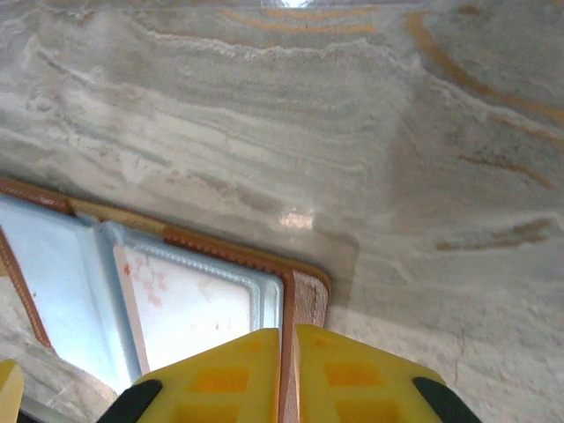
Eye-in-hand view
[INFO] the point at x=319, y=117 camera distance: 3.2 inches
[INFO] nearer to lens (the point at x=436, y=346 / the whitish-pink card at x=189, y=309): The point at x=436, y=346
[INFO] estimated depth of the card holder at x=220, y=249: 4.2 inches
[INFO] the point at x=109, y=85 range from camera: 4.0 inches
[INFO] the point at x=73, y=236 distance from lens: 5.0 inches
